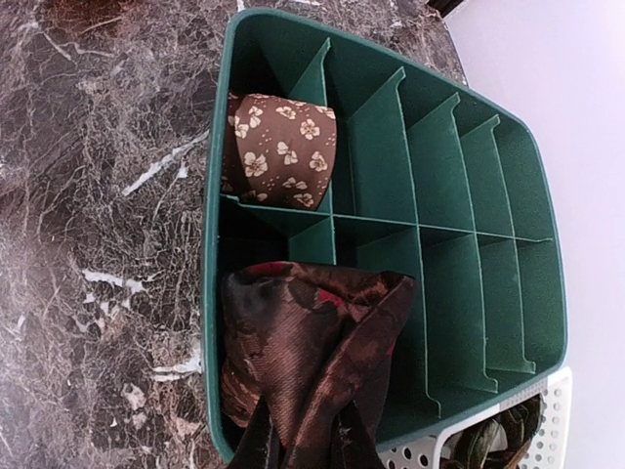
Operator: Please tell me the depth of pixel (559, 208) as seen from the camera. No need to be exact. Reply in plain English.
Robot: Estimated at 300 millimetres.
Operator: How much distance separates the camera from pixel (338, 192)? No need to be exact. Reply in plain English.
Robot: About 251 millimetres from the camera.
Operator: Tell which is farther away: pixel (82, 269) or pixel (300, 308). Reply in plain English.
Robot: Pixel (82, 269) sits farther back.
